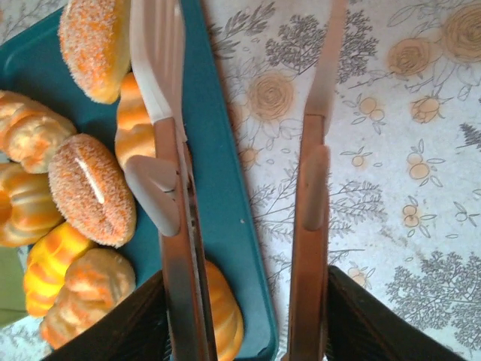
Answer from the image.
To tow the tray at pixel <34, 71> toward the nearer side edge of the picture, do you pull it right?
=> No
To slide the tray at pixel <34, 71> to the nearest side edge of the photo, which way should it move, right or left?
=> Left
